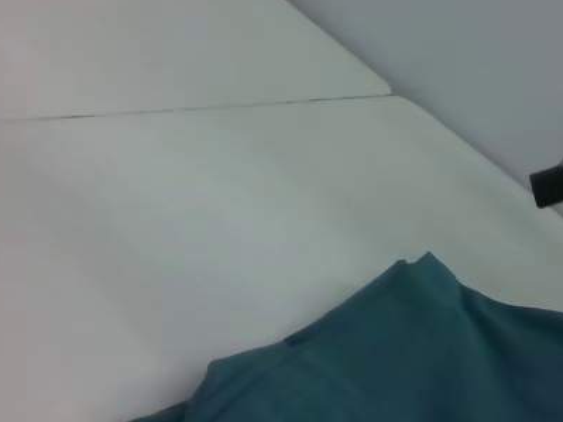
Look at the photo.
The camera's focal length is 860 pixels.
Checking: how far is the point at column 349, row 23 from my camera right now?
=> approx. 94.1cm
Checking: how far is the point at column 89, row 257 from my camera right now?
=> approx. 42.6cm
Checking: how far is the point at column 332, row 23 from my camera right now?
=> approx. 95.5cm
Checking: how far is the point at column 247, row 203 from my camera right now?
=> approx. 54.9cm
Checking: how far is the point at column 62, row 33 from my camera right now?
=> approx. 61.4cm
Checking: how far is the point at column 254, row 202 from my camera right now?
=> approx. 55.6cm
